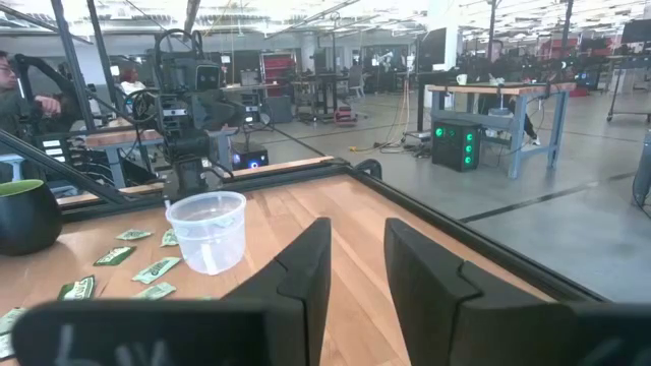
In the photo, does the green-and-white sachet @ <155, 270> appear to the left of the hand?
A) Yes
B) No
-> A
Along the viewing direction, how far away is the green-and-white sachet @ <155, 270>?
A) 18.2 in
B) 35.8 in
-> A
